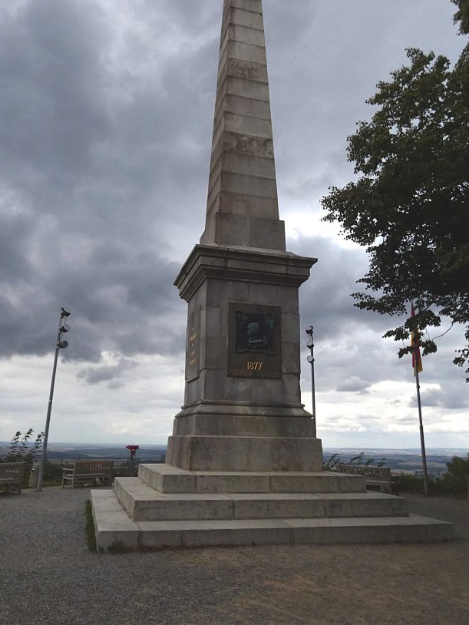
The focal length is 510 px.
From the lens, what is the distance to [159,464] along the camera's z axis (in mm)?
11623

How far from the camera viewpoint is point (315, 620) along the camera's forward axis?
4.60 metres

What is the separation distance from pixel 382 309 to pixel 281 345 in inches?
258

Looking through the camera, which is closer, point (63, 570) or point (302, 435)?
point (63, 570)

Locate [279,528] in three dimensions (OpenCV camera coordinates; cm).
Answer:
(63, 307, 741)

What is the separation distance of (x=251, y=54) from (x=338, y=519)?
1062 cm

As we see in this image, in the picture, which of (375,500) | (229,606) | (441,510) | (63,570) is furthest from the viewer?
(441,510)

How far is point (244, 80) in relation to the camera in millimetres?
12116

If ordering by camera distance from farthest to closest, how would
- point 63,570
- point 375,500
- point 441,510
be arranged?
point 441,510 > point 375,500 > point 63,570

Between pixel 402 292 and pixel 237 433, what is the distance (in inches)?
326

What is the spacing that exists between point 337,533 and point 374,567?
1281mm

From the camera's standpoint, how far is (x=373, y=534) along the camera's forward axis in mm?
7870

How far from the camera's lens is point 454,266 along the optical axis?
11493 mm

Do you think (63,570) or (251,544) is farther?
(251,544)

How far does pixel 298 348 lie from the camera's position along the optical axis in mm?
10505

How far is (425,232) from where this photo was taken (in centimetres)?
1412

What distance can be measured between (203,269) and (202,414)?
284cm

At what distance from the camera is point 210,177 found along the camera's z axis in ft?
41.6

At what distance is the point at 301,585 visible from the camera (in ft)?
18.2

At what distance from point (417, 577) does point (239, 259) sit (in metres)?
6.25

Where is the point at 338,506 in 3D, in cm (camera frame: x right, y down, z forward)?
(168, 312, 842)

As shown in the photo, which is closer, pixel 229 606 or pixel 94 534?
pixel 229 606

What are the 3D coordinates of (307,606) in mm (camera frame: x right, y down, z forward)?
(684, 2760, 4940)
